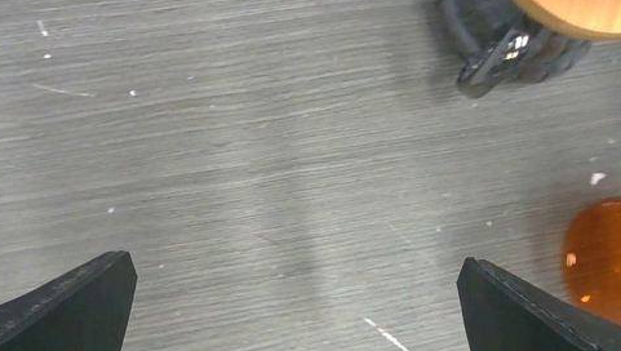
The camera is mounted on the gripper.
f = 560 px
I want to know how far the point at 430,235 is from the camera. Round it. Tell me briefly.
Depth: 14 inches.
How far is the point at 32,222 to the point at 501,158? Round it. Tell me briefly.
approx 12 inches
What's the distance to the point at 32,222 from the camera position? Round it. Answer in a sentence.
The camera is 13 inches from the point at 32,222.
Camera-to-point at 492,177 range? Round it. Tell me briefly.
14 inches from the camera.
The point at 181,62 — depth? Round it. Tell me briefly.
Roughly 14 inches from the viewpoint.
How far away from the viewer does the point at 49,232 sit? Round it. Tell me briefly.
Roughly 13 inches from the viewpoint.
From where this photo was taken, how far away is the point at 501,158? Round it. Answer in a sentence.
That's 15 inches.
